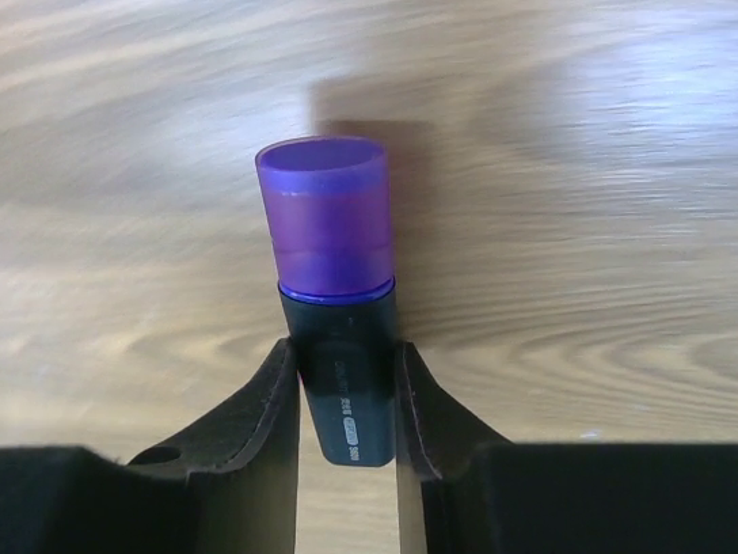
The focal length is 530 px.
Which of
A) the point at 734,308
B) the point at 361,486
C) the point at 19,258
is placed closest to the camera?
the point at 734,308

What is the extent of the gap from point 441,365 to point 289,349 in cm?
4.9

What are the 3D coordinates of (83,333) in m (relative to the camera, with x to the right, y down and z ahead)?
(-0.100, 0.020, 0.185)

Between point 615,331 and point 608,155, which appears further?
point 615,331

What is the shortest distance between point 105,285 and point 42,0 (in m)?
0.08

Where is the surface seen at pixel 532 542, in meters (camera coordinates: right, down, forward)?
(0.010, 0.015, 0.031)

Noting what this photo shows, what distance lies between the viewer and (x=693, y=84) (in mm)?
101

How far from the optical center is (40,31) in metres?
0.12

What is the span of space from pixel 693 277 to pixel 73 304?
0.18 m

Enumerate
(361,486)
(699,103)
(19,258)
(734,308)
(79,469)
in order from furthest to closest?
(361,486)
(19,258)
(734,308)
(699,103)
(79,469)

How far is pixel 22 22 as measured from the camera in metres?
0.12

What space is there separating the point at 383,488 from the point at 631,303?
0.12 m

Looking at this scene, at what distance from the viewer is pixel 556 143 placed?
113mm

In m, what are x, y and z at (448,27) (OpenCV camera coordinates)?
(0.016, -0.049, 0.104)

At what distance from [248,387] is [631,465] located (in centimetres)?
8.6

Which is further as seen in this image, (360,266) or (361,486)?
(361,486)

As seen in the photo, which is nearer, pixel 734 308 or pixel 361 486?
pixel 734 308

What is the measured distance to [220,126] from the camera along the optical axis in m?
0.13

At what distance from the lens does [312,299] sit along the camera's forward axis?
120 millimetres

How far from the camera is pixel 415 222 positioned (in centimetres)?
13.1

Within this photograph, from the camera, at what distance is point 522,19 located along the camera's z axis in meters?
0.10

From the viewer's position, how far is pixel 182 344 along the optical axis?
17.8cm

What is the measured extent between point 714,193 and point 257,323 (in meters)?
0.12
